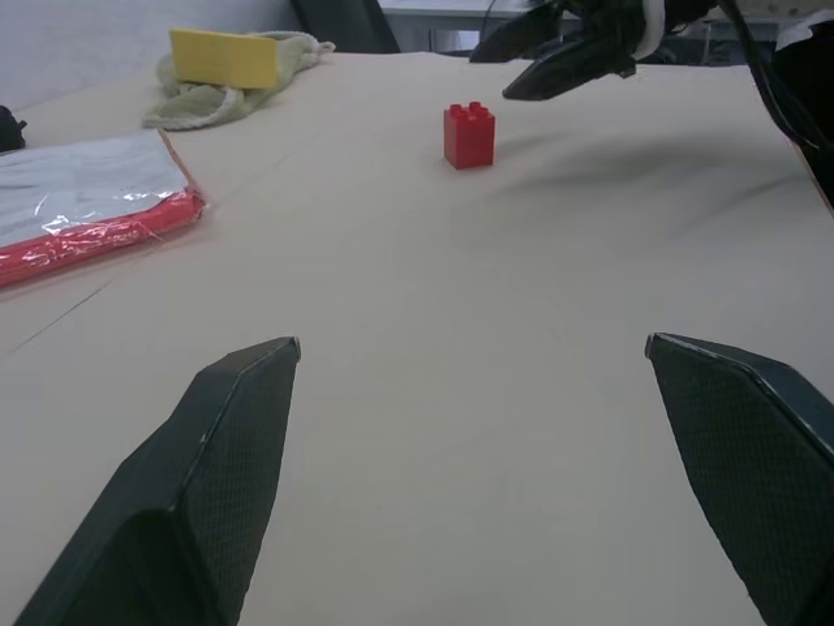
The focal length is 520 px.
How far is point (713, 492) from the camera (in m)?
0.080
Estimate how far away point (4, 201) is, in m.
0.354
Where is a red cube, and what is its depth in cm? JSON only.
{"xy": [468, 134], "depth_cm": 38.5}
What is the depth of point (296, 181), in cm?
39.8
